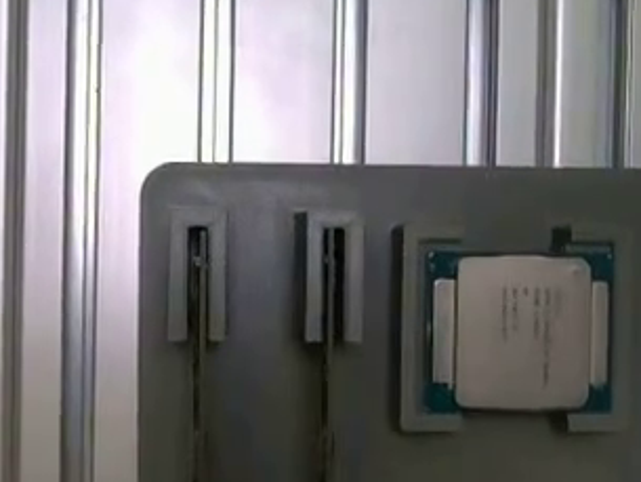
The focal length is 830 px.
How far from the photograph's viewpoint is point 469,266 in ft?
0.774

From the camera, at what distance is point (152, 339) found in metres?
0.235

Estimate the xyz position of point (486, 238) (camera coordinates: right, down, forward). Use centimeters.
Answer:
(4.7, 0.0, 25.0)

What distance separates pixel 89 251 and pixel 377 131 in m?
0.094

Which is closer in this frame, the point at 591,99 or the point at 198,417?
the point at 198,417

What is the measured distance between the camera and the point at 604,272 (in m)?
0.245

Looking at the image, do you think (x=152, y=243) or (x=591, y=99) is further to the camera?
(x=591, y=99)

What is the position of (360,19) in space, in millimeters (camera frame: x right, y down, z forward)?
(11, -67, 260)

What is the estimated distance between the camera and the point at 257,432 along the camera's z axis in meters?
0.236

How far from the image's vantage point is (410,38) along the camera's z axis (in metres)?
0.260

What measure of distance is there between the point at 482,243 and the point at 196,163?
0.086m

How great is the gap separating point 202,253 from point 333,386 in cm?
5.8

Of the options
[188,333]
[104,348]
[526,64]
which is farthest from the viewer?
[526,64]

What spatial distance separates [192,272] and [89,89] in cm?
7.0

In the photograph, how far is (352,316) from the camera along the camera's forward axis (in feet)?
0.720

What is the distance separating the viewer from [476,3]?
0.876 feet

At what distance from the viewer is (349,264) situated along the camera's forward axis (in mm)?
221

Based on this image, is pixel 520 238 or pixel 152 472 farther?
pixel 520 238

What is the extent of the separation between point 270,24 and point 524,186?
0.292 feet

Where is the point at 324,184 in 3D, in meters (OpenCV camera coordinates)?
(0.001, -0.016, 0.244)

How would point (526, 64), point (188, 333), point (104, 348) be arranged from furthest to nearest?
point (526, 64) > point (104, 348) > point (188, 333)

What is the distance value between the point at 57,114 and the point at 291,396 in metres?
0.109

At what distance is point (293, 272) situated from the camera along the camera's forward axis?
24.1cm
